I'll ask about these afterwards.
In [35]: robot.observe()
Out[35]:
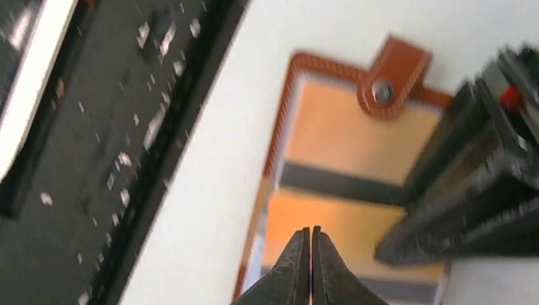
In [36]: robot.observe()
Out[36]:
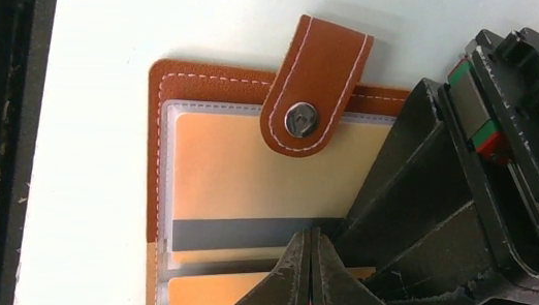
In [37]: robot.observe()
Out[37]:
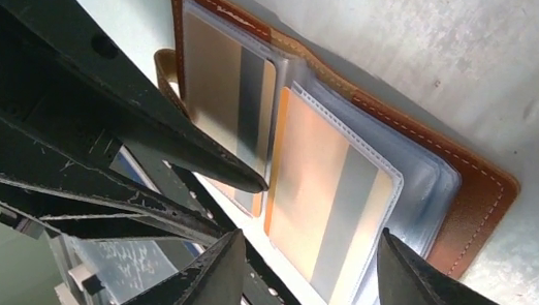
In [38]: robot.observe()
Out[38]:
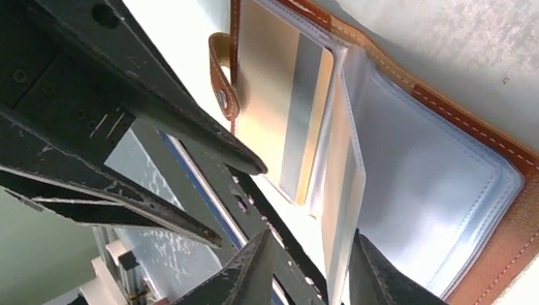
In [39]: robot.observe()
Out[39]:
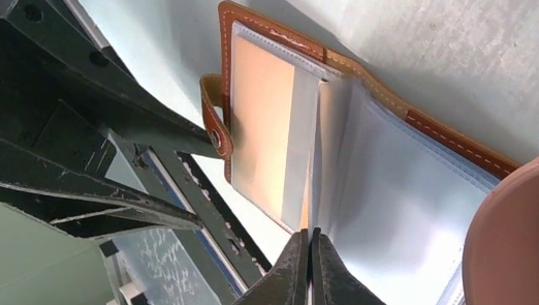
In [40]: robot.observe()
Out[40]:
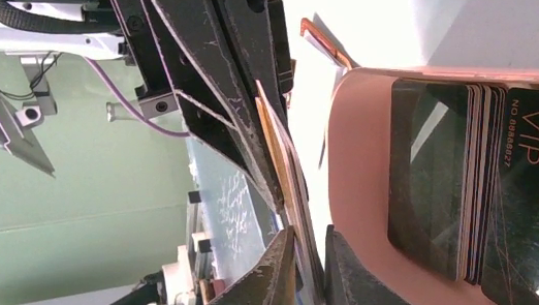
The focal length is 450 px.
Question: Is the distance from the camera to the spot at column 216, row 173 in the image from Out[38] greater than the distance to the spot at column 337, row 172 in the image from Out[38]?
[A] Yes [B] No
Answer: A

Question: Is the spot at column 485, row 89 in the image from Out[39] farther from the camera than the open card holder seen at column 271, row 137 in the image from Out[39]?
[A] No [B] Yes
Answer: A

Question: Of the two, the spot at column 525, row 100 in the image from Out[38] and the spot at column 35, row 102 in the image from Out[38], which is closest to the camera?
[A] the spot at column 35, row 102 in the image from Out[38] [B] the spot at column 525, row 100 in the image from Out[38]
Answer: B

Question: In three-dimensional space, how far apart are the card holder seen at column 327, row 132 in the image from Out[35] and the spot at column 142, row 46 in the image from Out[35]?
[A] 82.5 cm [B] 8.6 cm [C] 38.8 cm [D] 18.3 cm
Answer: B

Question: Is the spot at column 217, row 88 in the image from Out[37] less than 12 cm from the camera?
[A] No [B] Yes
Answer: A

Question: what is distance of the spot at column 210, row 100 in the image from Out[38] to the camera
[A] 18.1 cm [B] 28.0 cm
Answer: B

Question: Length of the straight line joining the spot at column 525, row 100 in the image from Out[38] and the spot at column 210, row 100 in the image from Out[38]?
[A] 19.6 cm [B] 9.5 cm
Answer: A

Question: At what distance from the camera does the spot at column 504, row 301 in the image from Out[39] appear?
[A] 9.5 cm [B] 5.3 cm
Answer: A

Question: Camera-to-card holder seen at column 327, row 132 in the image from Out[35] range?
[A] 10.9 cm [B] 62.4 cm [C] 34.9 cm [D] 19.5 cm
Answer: D

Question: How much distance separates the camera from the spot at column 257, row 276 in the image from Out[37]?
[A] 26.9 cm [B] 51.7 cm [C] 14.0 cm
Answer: A

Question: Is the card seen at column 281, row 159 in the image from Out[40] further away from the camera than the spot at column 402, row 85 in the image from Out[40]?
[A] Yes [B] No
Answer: B

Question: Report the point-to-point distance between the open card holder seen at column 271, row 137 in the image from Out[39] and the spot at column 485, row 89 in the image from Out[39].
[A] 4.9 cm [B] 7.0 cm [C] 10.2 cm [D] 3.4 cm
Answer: C

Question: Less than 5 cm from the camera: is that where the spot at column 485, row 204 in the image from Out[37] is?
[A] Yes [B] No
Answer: B

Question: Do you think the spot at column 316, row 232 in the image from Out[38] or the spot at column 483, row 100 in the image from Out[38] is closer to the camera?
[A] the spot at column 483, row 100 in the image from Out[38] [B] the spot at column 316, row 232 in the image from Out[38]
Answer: A

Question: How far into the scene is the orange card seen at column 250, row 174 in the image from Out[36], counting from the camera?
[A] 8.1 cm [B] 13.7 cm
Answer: B

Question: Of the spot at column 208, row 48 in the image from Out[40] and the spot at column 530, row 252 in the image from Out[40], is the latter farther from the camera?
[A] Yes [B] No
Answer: B

